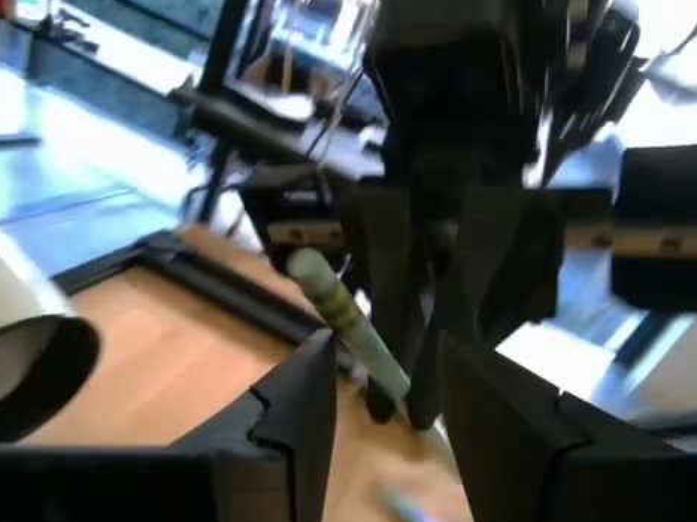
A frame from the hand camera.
**Give the depth of the stick at <351, 331> relative to the camera.**
about 0.11m

**Give the depth of the spot at pixel <460, 425> relative to the camera.**
about 0.09m

**Give the depth of the spot at pixel <108, 199> relative to the camera.**
about 2.74m

**Give the depth of the spot at pixel <85, 108> relative to the camera.**
about 3.59m

